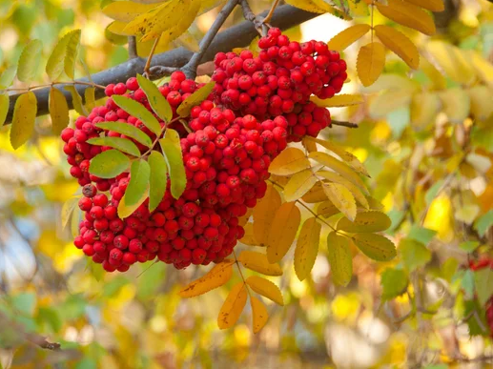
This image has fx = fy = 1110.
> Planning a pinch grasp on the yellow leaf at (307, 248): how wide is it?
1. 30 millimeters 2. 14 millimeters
2
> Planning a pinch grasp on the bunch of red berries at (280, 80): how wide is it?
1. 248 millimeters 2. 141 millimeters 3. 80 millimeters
3
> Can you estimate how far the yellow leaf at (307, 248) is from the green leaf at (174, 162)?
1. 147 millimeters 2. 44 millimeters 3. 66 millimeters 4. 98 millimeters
1
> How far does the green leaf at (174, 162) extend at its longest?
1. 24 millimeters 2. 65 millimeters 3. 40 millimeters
3
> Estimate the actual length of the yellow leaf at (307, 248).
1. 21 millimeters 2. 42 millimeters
2
